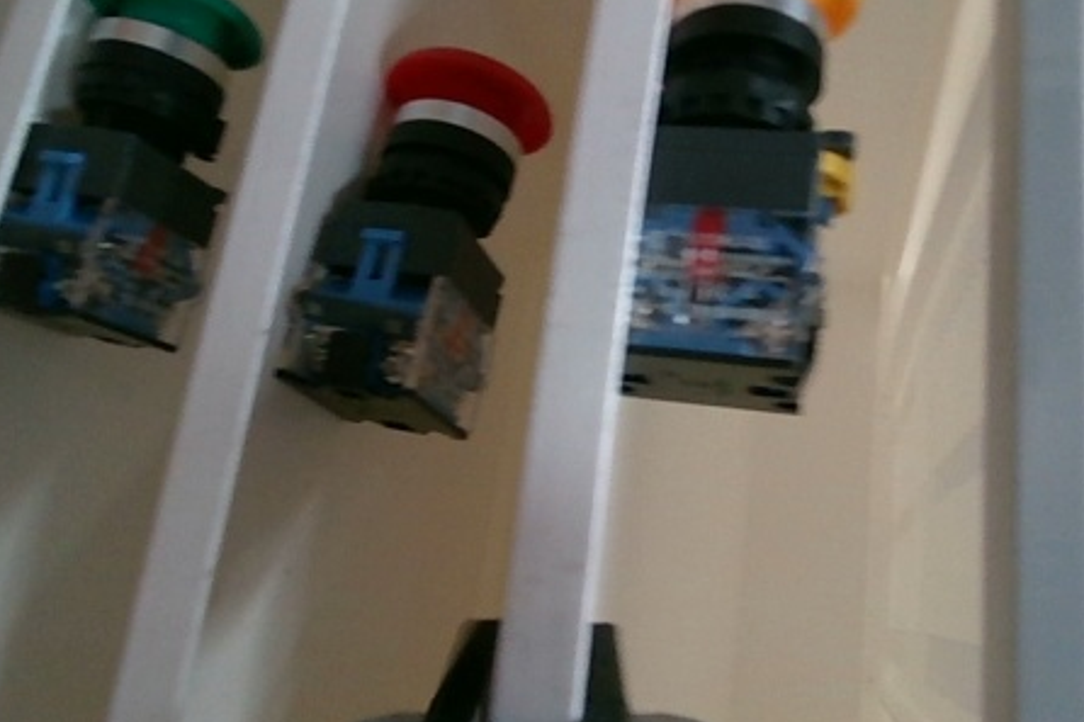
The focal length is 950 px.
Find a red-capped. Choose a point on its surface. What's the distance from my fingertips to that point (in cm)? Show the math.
Where the fingertips would meet: at (541, 676), depth ≈ 16.4 cm
Red-capped: at (443, 71), depth ≈ 19.4 cm
Forward = object depth - fingertip depth = 19.4 - 16.4 = 3.0 cm
Right of the fingertips ≈ -2.2 cm
Down from the fingertips ≈ -11.3 cm
Total distance = √(forward² + right² + down²) = √(3.0² + (-2.2)² + (-11.3)²) = 11.9 cm
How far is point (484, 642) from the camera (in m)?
0.152
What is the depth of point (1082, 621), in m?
0.117
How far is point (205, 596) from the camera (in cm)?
15.1
